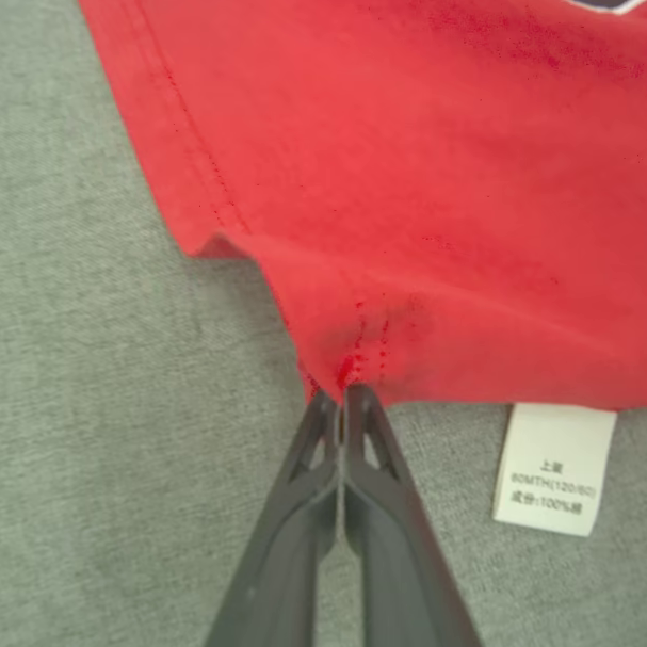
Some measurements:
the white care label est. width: 27 millimeters
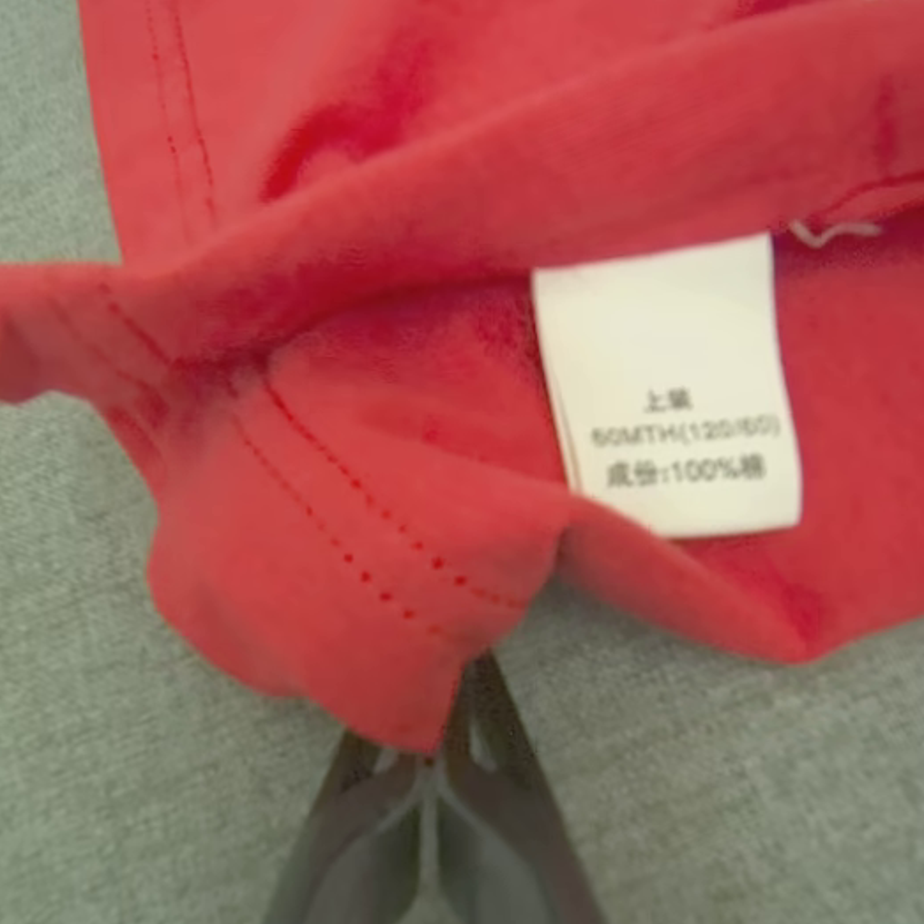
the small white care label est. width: 26 millimeters
